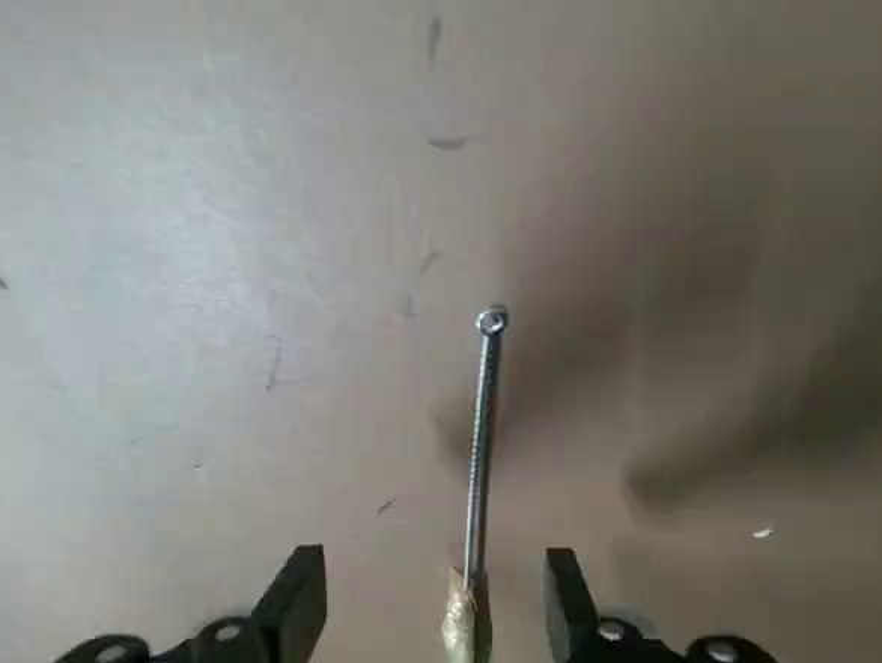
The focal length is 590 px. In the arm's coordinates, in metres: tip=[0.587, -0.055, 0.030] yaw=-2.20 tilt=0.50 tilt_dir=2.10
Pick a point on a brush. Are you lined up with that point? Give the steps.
Brush: pixel (482, 454)
Where the gripper would land: (461, 493)
Error right in the picture ≈ 0.007 m
Error up in the picture ≈ 0.018 m
Picture right, in the arm's axes = (cos(yaw), sin(yaw)) = (cos(-2.20), sin(-2.20)) = (-0.589, -0.808)
Picture up, in the arm's axes = (-sin(yaw), cos(yaw)) = (0.808, -0.589)
Move = error right × picture right + error up × picture up = 0.007 × (-0.589, -0.808) + 0.018 × (0.808, -0.589) = (0.010, -0.016) m
Target = tip + move = (0.587, -0.055) + (0.010, -0.016) = (0.597, -0.071) m
Distance to move = √(0.010² + (-0.016)²) = 0.019 m
Lined up (within 0.02 m)? 0.019 < 0.02, so yes
